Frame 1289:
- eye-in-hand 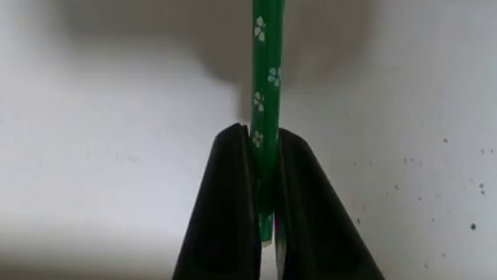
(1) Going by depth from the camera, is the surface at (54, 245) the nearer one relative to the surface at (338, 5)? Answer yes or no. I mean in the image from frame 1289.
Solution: no
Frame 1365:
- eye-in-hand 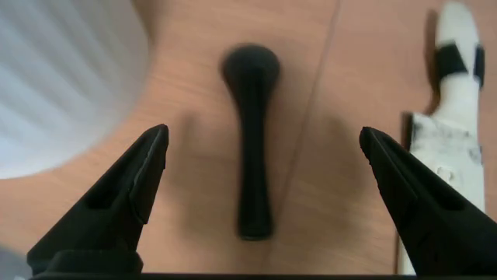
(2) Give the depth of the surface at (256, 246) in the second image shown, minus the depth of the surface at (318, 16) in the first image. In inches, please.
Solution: 1.6 inches
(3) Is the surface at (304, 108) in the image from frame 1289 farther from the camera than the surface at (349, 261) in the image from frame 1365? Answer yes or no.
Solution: no
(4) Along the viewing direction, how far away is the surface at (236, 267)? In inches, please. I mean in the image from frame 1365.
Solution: 6.7 inches
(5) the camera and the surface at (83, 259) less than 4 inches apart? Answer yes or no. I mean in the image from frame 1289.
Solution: no
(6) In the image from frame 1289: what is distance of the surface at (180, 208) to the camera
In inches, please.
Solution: 6.6 inches
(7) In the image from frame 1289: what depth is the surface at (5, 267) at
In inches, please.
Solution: 7.2 inches
